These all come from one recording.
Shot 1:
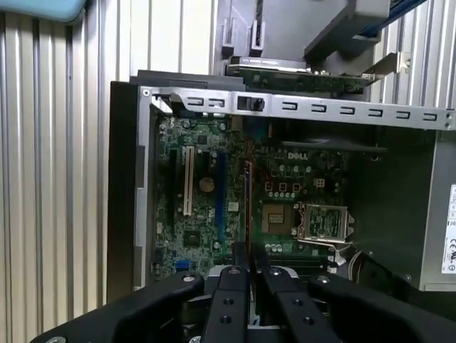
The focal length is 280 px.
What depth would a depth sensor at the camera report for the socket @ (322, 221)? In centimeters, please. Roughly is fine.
38
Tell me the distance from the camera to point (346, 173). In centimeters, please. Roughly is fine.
38
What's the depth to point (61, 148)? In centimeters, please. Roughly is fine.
36
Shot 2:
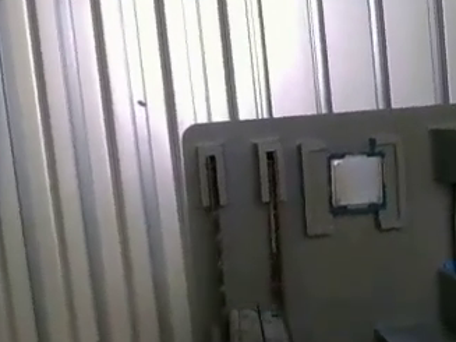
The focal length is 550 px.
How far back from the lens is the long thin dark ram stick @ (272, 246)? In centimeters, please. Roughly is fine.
35
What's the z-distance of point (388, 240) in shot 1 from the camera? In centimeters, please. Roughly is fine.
29
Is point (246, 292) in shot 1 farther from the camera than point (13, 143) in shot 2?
no
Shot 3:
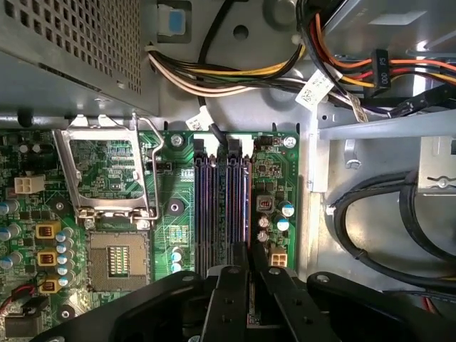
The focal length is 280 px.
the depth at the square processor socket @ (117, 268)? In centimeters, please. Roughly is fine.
19
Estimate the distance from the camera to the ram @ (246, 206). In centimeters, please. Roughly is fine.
17
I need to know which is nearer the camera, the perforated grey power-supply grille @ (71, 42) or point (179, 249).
perforated grey power-supply grille @ (71, 42)
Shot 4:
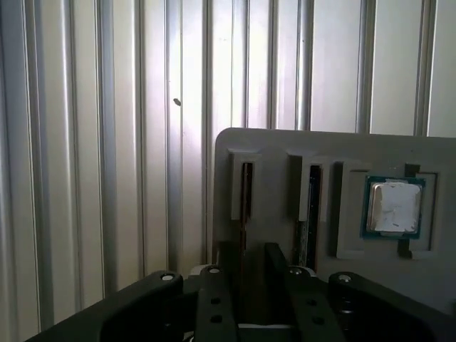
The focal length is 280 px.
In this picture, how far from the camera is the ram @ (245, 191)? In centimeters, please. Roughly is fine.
15
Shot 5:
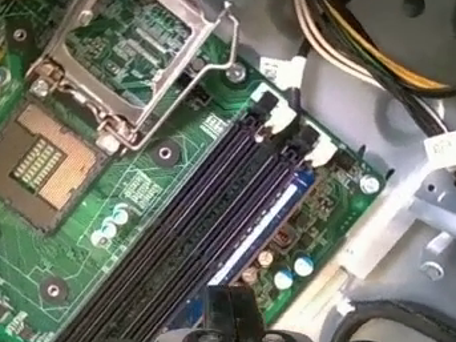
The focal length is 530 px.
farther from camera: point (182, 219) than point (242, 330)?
yes
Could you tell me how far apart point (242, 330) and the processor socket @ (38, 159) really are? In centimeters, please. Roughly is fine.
12
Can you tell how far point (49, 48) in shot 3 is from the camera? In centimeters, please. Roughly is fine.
7
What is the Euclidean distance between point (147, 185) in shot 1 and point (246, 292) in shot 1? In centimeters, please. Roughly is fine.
14
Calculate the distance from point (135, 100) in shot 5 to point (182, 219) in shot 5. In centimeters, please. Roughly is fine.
5
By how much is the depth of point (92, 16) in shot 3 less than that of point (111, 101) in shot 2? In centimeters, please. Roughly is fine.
26
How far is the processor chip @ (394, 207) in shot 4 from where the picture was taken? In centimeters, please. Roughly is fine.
16
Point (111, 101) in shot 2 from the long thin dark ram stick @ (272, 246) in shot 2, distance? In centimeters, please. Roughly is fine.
14
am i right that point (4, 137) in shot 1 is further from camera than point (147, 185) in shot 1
yes
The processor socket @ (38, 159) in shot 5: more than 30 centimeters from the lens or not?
no
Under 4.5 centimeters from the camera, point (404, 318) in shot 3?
no
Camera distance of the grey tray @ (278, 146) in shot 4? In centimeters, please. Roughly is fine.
17
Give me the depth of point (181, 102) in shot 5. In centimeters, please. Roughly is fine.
21
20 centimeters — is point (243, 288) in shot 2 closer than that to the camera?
no
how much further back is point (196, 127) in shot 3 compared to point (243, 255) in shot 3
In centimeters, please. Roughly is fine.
4
